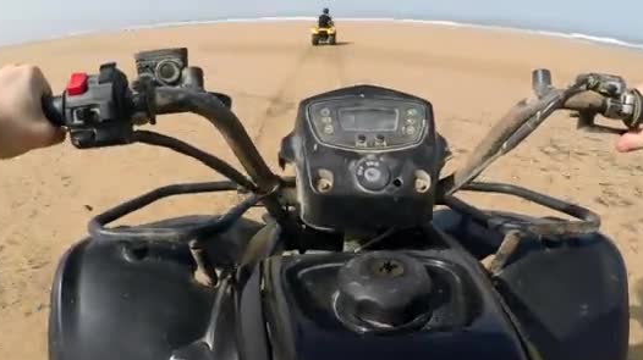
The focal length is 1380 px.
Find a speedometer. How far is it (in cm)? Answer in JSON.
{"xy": [364, 159], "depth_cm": 153.1}
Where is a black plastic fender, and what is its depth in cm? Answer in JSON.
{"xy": [573, 314], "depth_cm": 157.9}
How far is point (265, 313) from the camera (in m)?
1.336
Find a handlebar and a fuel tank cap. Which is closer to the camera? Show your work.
Handlebar: at (150, 97), depth ≈ 149.6 cm
Fuel tank cap: at (383, 292), depth ≈ 129.4 cm
Depths: 129.4 < 149.6
Closer to the camera: fuel tank cap
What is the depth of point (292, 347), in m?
1.268
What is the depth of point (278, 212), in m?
1.655
